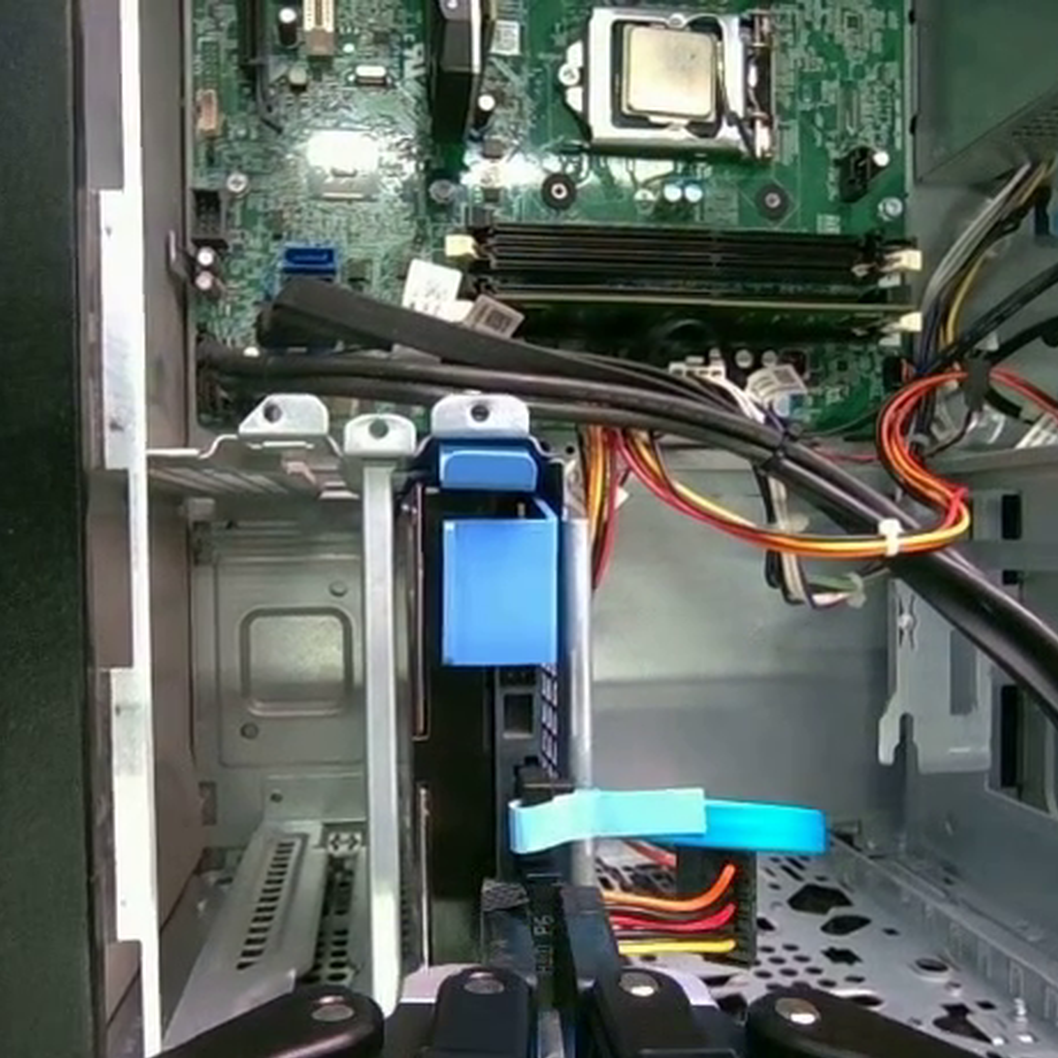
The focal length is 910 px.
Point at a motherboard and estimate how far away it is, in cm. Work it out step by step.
Position in the image: (670, 182)
Opposite edges: (192, 213), (905, 213)
Span in the image = 905 - 192 = 713 px
Actual span ≈ 24.3 cm
Distance = focal length · actual span / span in the image = 910 · 24.3 / 713 = 31.0 cm
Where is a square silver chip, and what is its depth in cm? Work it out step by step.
Position in the image: (670, 67)
Opposite edges: (622, 73), (716, 73)
Span in the image = 716 - 622 = 94 px
Actual span ≈ 3.3 cm
Distance = focal length · actual span / span in the image = 910 · 3.3 / 94 = 31.9 cm
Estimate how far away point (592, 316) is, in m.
0.28
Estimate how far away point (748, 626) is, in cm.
33.4
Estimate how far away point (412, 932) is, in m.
0.17
